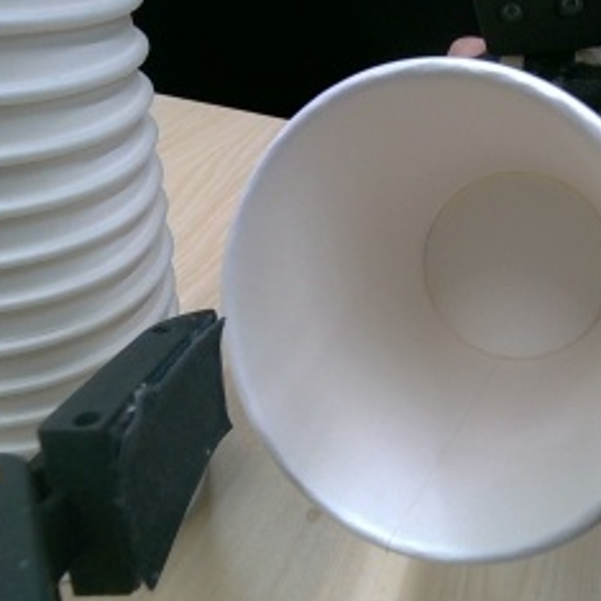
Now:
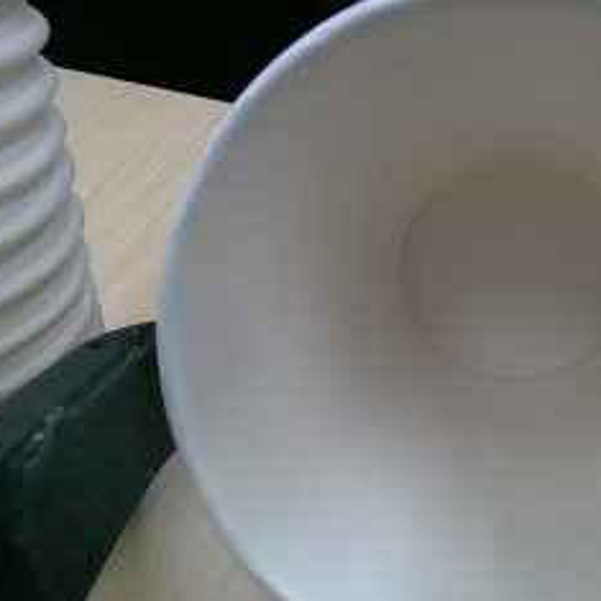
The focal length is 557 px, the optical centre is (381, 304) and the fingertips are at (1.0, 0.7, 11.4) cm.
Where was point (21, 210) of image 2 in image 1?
[119, 206]
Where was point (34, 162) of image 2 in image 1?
[128, 163]
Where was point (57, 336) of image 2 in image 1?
[142, 318]
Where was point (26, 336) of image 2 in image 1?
[114, 315]
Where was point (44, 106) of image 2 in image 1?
[141, 116]
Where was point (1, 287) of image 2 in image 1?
[96, 271]
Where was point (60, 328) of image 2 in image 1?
[144, 311]
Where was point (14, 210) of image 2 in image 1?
[112, 206]
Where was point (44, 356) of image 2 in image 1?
[130, 336]
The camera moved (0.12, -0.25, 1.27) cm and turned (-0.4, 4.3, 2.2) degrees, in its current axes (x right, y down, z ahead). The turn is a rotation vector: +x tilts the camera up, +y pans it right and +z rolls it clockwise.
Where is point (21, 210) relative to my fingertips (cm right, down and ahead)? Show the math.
Same point in image 1: (119, 206)
Lens distortion: small
Corrected for the turn = (119, 206) rotated by (0.4, -4.3, -2.2) degrees = (62, 209)
Parallax in x = 62 - 21 = 41 px
Pixels from centre = 62 - 381 = -319 px
Depth = (focal length * move right - pixels from centre * move ahead) / parallax = (557 * 0.12 - (-319) * 1.27) / 41 = (66.84 - (-405.13)) / 41 = 471.97 / 41 = 11.5 cm
Right of the camera = (x - centre x) * depth / focal length = (21 - 381) * 11.5 / 557 = -7.4 cm
Down from the camera = (y - centre y) * depth / focal length = (210 - 304) * 11.5 / 557 = -1.9 cm
From the fingertips = (right, down, depth) - fingertips = (-7.4, -1.9, 11.5) - (1.0, 0.7, 11.4) = (-8.4, -2.6, 0.1) cm
If I closed now, would that point be between the fingertips? no
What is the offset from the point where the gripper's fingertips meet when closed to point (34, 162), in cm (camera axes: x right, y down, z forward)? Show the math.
Same point in image 1: (128, 163)
Lens distortion: small
Corrected for the turn = (128, 163) rotated by (0.4, -4.3, -2.2) degrees = (70, 164)
Parallax in x = 70 - 34 = 36 px
Pixels from centre = 70 - 381 = -311 px
Depth = (focal length * move right - pixels from centre * move ahead) / parallax = (557 * 0.12 - (-311) * 1.27) / 36 = (66.84 - (-394.97)) / 36 = 461.81 / 36 = 12.8 cm
Right of the camera = (x - centre x) * depth / focal length = (34 - 381) * 12.8 / 557 = -8.0 cm
Down from the camera = (y - centre y) * depth / focal length = (162 - 304) * 12.8 / 557 = -3.3 cm
From the fingertips = (right, down, depth) - fingertips = (-8.0, -3.3, 12.8) - (1.0, 0.7, 11.4) = (-9.0, -4.0, 1.4) cm
If I closed now, would that point be between the fingertips? no
